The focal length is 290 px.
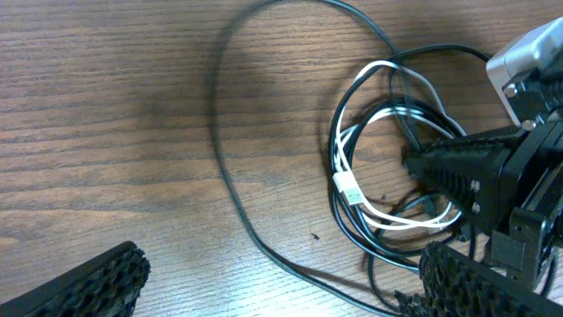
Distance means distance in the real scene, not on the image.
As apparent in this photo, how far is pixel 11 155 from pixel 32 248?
62 mm

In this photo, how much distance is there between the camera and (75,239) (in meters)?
0.185

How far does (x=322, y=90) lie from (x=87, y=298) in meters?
0.206

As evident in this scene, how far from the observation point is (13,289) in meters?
0.175

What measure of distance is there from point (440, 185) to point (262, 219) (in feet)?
0.452

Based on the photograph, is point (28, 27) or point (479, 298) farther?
point (28, 27)

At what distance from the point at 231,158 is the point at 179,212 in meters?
0.053

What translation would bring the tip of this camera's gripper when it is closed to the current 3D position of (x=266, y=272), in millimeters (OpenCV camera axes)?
(-12, 49, 113)

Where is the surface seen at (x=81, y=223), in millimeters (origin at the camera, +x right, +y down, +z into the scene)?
(-133, 42, 187)

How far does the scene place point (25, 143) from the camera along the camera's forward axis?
0.610 ft

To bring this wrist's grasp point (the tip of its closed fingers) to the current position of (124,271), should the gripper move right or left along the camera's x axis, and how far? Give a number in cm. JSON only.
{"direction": "left", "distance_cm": 4.7}

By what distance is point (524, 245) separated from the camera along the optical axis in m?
0.148

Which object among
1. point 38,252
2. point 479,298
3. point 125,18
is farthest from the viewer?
point 125,18

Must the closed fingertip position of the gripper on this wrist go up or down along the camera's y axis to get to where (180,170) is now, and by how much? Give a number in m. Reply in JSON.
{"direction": "up", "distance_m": 0.025}

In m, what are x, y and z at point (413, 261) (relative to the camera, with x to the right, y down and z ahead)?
(0.105, 0.084, 0.231)

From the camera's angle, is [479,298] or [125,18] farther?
[125,18]

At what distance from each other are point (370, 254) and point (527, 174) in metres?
0.114

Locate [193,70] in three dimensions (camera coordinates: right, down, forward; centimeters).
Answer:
(-6.8, -6.7, 21.6)

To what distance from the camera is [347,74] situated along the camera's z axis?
0.796 feet

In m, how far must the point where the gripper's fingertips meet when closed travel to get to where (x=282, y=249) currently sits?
0.122

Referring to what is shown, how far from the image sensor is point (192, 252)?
199 millimetres

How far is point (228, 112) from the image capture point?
217 mm

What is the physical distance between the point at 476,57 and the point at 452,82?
4.1 centimetres

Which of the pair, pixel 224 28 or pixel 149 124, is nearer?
pixel 149 124

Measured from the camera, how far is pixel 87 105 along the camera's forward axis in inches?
7.74

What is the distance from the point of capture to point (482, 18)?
11.15 inches

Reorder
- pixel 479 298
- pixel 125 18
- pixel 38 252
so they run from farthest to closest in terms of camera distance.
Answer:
pixel 125 18
pixel 38 252
pixel 479 298
